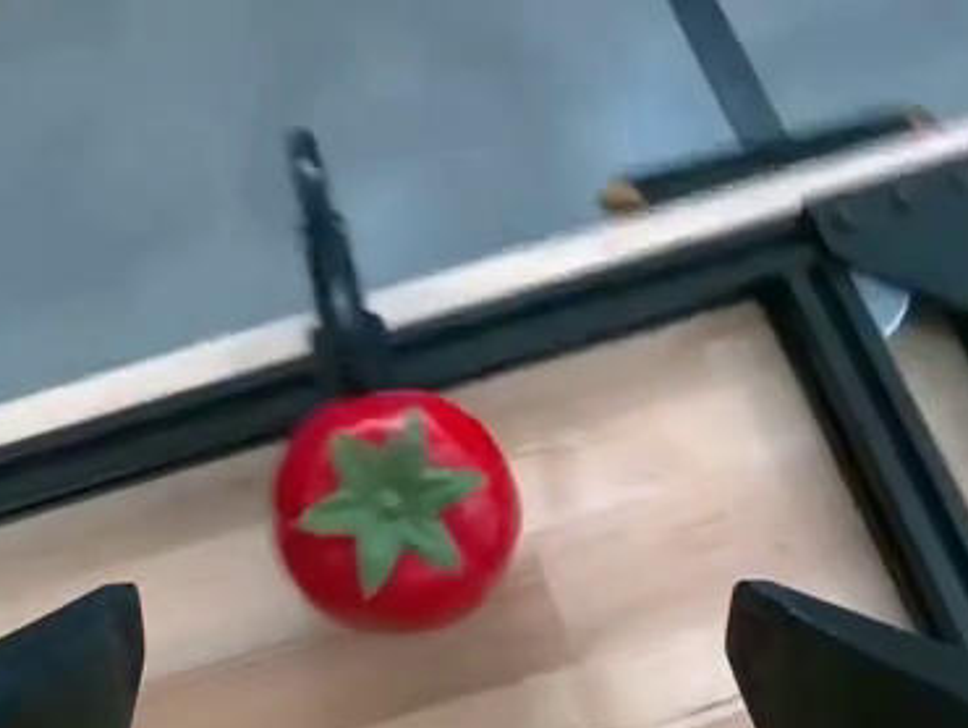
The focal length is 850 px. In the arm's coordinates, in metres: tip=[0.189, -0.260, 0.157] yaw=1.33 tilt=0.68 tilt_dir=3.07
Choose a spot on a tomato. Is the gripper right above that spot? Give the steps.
Tomato: pixel (398, 511)
Where the gripper would land: (475, 697)
Offset right in the image ≈ -0.017 m
Offset up in the image ≈ 0.043 m
Image right, in the arm's axes = (cos(yaw), sin(yaw)) = (cos(1.33), sin(1.33)) = (0.238, 0.971)
Image up, in the arm's axes = (-sin(yaw), cos(yaw)) = (-0.971, 0.238)
Move = offset right * image right + offset up * image up = -0.017 * (0.238, 0.971) + 0.043 * (-0.971, 0.238) = (-0.046, -0.006) m
Goal = tip + move = (0.189, -0.260) + (-0.046, -0.006) = (0.143, -0.266) m
Length of the move = sqrt((-0.046)^2 + (-0.006)^2) = 0.046 m
Lined up (within 0.02 m)? 0.046 >= 0.02, so no
